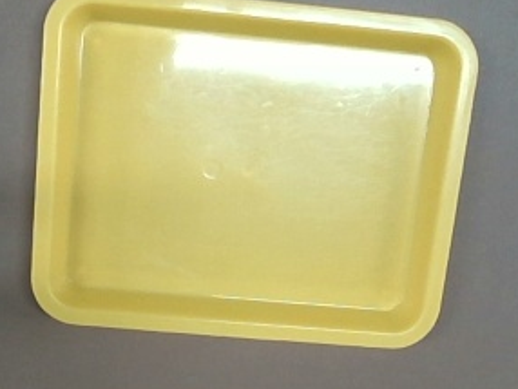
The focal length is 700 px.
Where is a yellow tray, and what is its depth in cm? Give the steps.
Position in the image: (250, 178)
Opposite edges: (39, 150), (458, 188)
Size in pixels = sqrt((458 - 39)**2 + (188 - 150)**2) = 421 px
Real size ~ 33.2 cm
Distance from the camera = focal length * real size / size in pixels = 700 * 33.2 / 421 = 55.2 cm
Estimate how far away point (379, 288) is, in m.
0.597
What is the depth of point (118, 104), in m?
0.561
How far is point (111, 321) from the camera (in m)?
0.574
